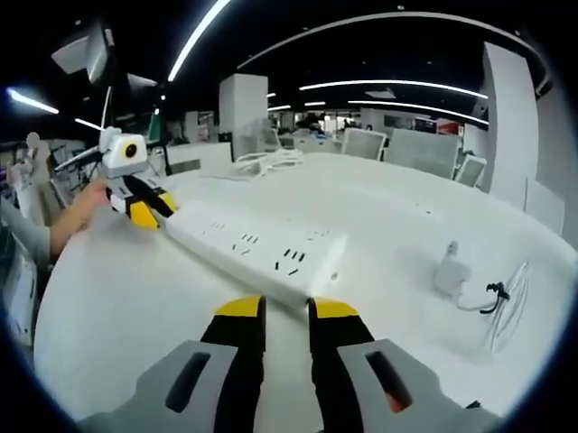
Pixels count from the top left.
is the camera less than 1.5 ft away from point (396, 163)
Answer:
No.
Say how much deeper point (360, 95) sits than point (436, 112). Roughly is fine.
Answer:
3 ft.
Under 5 ft from the camera, point (384, 69)?
Answer:
No.
I'd like the distance from the camera to point (311, 109). Roughly is fine.
Answer:
15 ft.
